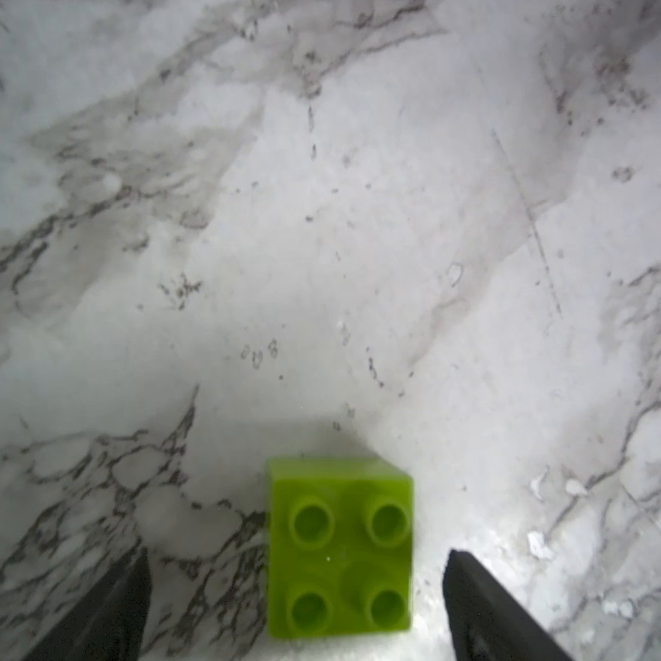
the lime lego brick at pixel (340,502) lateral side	right
